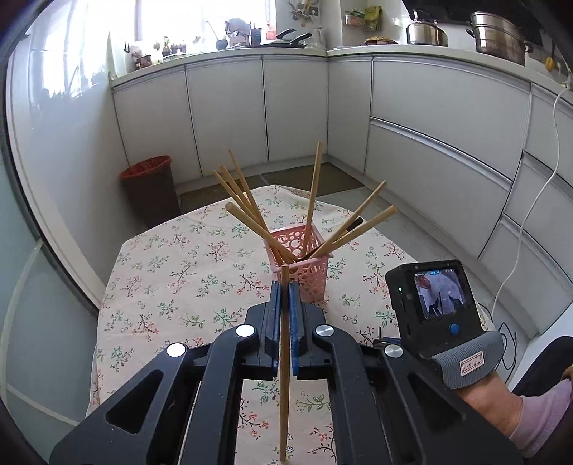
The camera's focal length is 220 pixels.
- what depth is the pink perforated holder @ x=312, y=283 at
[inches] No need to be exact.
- 12 in.
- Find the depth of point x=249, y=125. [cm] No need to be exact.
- 108 cm.
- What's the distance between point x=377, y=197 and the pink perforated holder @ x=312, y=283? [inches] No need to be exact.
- 37 in.
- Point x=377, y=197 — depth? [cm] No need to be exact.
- 108 cm.
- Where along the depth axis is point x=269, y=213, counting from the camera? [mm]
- 514 mm.
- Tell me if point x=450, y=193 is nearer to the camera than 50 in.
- Yep.
